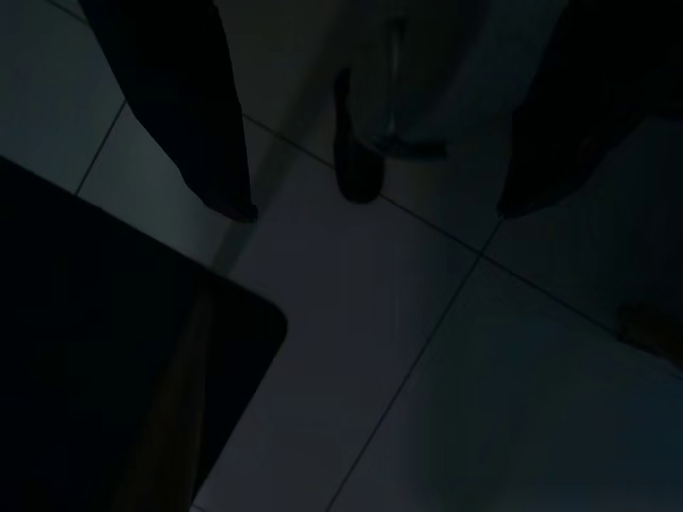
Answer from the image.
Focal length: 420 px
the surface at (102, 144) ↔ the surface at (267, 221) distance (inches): 10
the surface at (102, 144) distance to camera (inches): 24
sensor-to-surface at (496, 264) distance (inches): 26
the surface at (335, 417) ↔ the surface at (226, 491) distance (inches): 9
